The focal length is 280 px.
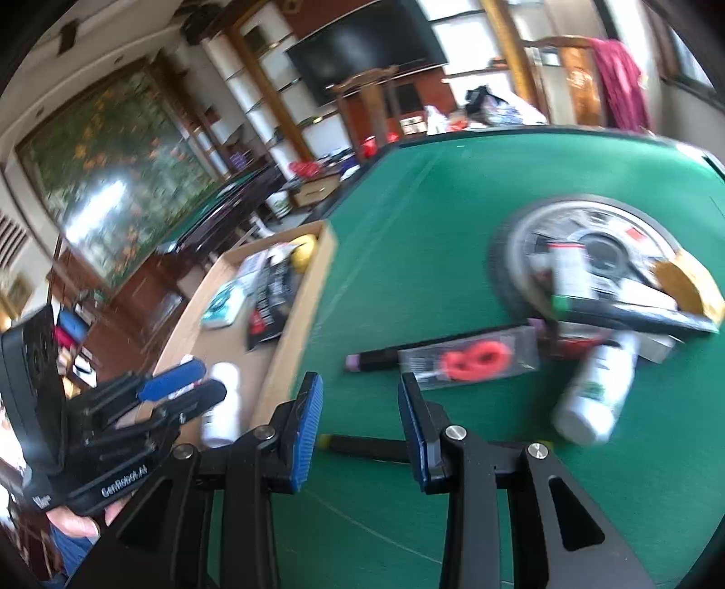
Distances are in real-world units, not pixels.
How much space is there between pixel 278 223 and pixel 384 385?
2.999m

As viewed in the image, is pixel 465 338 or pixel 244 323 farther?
pixel 244 323

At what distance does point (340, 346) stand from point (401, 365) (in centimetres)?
7.0

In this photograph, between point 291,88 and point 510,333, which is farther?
point 291,88

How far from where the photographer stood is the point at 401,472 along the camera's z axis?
0.155 metres

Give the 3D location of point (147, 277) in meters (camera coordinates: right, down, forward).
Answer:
(-2.115, -0.298, 2.188)

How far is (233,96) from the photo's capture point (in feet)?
7.312

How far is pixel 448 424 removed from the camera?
8.4cm

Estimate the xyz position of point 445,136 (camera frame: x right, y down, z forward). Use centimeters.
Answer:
(19.7, -39.0, 53.1)

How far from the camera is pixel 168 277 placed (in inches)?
93.49

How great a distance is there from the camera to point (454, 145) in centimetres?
49.3

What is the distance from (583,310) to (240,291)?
1.202 ft

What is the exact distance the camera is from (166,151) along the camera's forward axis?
7.199 feet

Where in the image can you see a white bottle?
(594, 392)

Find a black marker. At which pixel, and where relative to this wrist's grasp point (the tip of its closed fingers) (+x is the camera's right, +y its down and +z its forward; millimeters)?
(376, 360), offset (12, 5, 82)

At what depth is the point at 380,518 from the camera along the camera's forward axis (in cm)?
13.8

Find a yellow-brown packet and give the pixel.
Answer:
(689,281)

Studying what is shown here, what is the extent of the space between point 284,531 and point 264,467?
0.147 meters

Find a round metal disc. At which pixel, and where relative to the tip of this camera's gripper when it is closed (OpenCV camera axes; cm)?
(585,236), offset (22.2, -10.6, 7.4)

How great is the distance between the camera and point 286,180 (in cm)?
178.7

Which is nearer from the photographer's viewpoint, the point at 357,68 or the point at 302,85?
the point at 357,68

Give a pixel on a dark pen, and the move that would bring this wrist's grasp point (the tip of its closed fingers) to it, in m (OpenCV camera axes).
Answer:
(363, 446), offset (0.001, 0.059, 0.046)
